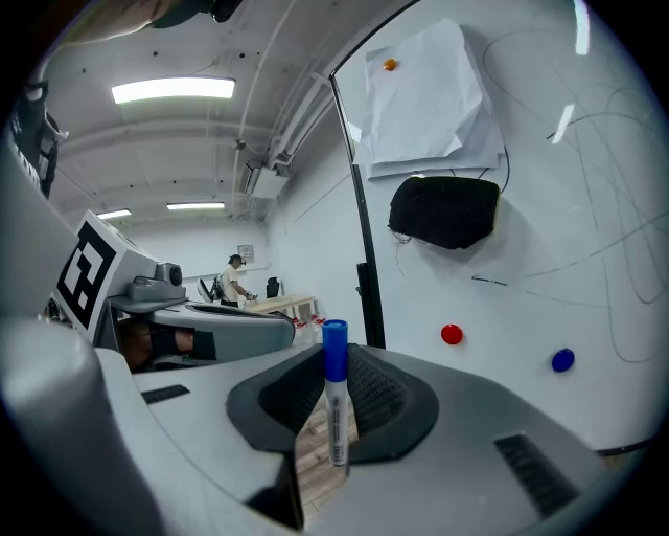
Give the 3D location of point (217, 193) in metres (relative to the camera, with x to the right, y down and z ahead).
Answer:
(-2.885, -1.770, 3.118)

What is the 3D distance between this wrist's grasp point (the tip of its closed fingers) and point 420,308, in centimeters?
17.4

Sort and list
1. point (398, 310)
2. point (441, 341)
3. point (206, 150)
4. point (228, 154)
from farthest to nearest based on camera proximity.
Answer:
point (228, 154), point (206, 150), point (398, 310), point (441, 341)

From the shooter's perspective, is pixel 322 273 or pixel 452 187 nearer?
pixel 452 187

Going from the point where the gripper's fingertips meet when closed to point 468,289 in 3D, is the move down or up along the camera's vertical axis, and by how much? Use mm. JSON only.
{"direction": "up", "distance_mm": 24}

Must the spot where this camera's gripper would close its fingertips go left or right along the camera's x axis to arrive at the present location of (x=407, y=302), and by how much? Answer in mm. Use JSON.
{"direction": "right", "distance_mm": 119}

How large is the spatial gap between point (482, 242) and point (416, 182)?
105 millimetres

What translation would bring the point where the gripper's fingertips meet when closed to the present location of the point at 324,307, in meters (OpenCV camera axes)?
(-0.176, 0.588, 2.282)

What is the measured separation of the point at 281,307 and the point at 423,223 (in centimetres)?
234.6

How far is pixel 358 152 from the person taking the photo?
0.249m

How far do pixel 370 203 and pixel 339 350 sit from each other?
24.9 centimetres

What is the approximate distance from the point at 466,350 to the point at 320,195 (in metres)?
2.310

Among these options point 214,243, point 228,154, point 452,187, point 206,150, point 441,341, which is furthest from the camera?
point 214,243

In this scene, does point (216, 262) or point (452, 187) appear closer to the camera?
point (452, 187)

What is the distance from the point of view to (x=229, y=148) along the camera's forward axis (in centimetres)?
210.8

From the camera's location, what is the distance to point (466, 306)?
164mm

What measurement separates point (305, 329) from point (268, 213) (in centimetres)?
371.3

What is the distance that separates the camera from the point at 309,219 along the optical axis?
8.026 ft

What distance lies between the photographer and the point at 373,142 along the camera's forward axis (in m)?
0.230

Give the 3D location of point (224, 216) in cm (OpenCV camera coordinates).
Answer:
(-321.0, -142.0, 385.9)

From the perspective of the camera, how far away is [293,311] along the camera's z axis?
308.8cm

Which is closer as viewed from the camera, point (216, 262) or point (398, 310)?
point (398, 310)

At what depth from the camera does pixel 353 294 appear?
1802 millimetres

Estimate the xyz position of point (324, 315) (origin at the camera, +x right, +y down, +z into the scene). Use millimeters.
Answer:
(-188, 792, 2439)

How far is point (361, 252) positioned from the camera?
1.629 m

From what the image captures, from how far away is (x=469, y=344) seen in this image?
158 millimetres

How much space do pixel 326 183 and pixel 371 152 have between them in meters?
1.982
